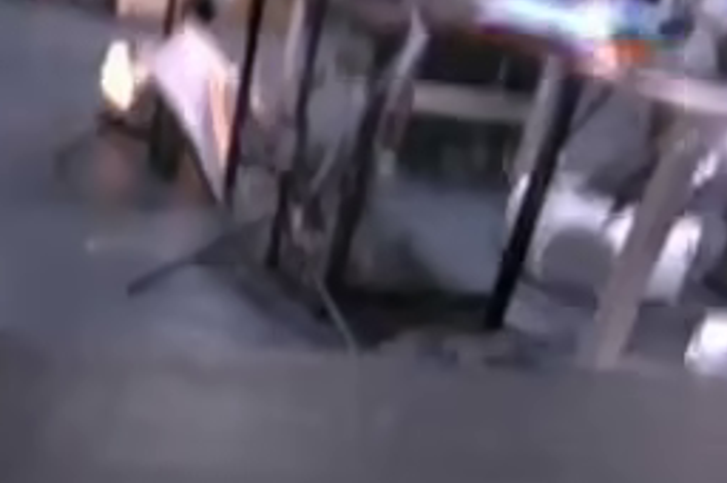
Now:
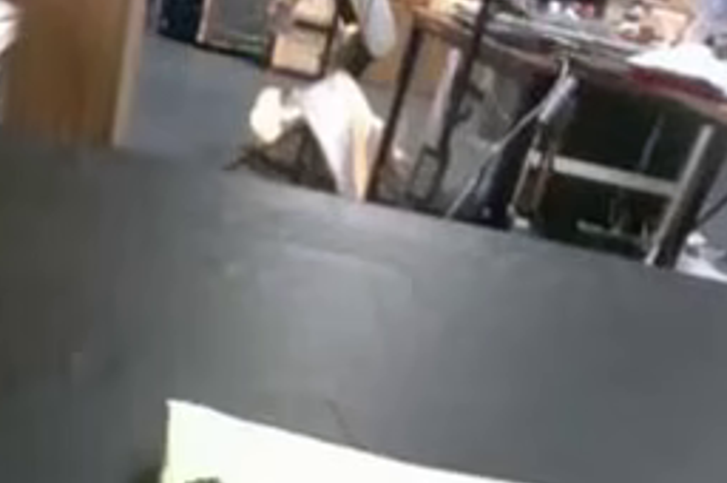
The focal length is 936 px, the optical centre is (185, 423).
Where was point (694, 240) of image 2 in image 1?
[558, 178]
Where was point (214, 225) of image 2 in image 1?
[27, 458]
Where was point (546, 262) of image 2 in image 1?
[433, 405]
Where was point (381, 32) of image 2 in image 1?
out of view
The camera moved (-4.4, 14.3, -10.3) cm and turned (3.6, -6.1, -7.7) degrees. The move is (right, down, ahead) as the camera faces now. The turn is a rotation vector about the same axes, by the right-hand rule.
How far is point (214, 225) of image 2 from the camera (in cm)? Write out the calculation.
Same point in image 1: (27, 458)
Lens distortion: small
Without the rotation = (27, 458) rotated by (-3.6, 6.1, 7.7) degrees = (120, 501)
Parallax in y = 501 - 225 = 276 px
Pixels from centre = 501 - 423 = 78 px
Depth = (focal length * move down - pixels from centre * move ahead) / parallax = (936 * 14.3 - 78 * (-10.3)) / 276 = (13384.8 - (-803.4)) / 276 = 14188.2 / 276 = 51.4 cm
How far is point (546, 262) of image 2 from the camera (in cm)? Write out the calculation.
Same point in image 1: (433, 405)
Lens distortion: small
Without the rotation = (433, 405) rotated by (-3.6, 6.1, 7.7) degrees = (540, 506)
Parallax in y = 506 - 262 = 244 px
Pixels from centre = 506 - 423 = 83 px
Depth = (focal length * move down - pixels from centre * move ahead) / parallax = (936 * 14.3 - 83 * (-10.3)) / 244 = (13384.8 - (-854.9)) / 244 = 14239.7 / 244 = 58.4 cm
